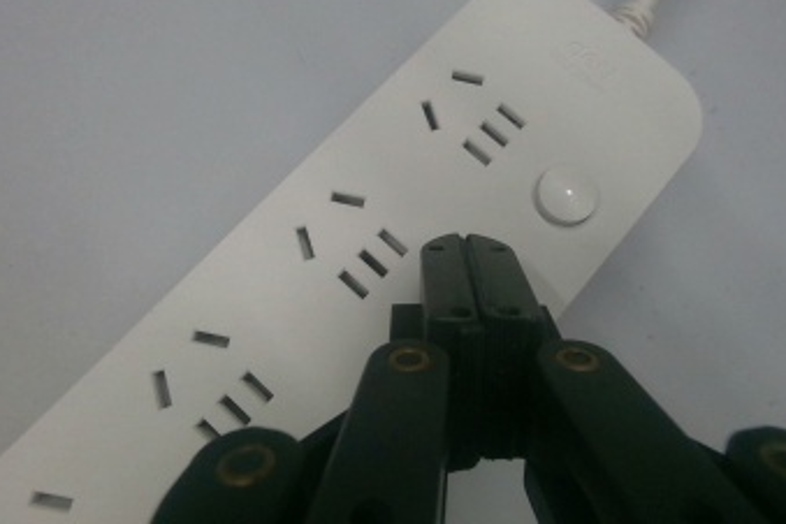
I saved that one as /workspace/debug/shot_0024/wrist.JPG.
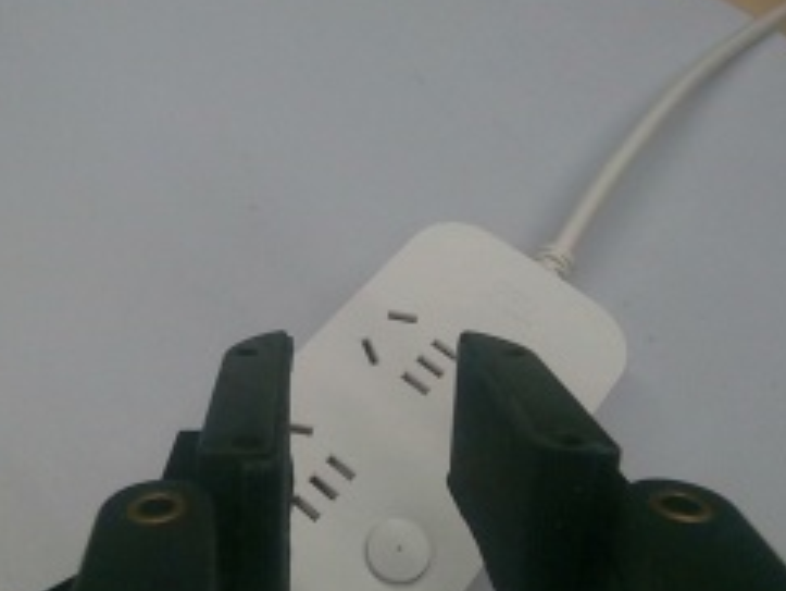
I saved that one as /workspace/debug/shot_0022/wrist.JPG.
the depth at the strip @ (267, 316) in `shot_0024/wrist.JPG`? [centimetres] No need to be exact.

11

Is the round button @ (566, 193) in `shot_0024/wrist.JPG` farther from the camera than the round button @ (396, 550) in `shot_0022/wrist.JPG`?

Nope

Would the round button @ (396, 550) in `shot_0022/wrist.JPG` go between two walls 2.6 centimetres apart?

Yep

